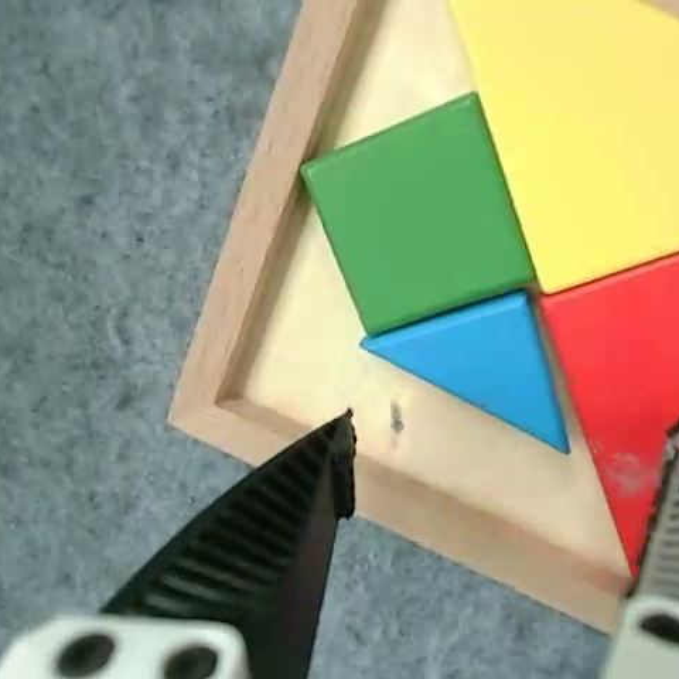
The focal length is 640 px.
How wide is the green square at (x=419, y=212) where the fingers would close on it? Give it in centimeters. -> Best guess: 3.5 centimeters.
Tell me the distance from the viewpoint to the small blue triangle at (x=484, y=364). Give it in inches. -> 5.0 inches from the camera.
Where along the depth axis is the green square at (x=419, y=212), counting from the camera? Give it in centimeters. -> 11.9 centimeters, roughly.
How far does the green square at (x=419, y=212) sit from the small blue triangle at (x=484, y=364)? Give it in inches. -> I'd say 1.3 inches.
